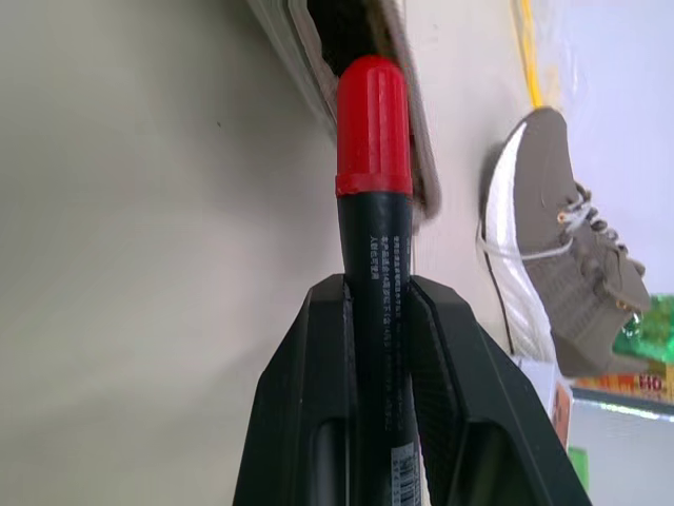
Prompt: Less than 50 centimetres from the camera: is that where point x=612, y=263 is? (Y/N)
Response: Y

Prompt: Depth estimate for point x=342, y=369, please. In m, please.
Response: 0.064 metres or so.

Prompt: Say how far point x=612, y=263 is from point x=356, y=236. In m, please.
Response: I get 0.338 metres.

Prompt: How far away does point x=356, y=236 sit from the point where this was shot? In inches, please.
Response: Approximately 3.5 inches.

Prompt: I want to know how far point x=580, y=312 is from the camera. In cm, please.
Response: About 35.6 centimetres from the camera.

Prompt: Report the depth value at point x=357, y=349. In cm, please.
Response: 8.6 centimetres or so.

